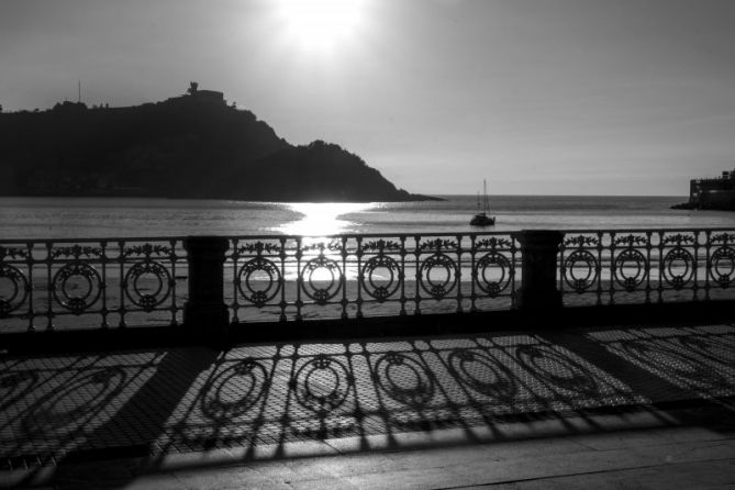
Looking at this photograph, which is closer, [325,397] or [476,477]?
[476,477]

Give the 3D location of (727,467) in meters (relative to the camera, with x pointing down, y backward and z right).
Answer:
(1.61, -6.00, 2.61)

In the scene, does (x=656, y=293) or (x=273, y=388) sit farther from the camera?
(x=656, y=293)

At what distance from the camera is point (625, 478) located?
228 inches

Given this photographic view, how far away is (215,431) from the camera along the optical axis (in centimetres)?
689

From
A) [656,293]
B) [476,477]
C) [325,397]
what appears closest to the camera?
[476,477]

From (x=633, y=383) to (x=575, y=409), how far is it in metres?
1.27

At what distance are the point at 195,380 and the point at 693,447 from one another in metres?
4.93

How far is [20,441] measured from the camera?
21.3 feet

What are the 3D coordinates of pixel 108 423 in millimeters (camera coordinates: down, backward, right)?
(1524, -7066, -2213)

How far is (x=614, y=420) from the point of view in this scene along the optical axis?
24.0 ft

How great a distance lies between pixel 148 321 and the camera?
14789 mm

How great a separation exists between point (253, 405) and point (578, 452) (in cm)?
298

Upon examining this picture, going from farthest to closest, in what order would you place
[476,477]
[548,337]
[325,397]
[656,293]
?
1. [656,293]
2. [548,337]
3. [325,397]
4. [476,477]

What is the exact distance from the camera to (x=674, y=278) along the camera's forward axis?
13727mm

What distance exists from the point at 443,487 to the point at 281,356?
4678 mm

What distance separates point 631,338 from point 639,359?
4.76 feet

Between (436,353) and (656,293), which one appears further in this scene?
(656,293)

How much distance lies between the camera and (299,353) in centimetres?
1023

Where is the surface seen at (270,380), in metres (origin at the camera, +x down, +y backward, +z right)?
(1.43, -8.73, -1.02)

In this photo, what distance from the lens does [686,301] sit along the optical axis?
13.2 meters

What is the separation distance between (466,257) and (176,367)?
128 ft

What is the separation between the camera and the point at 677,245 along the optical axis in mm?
13469
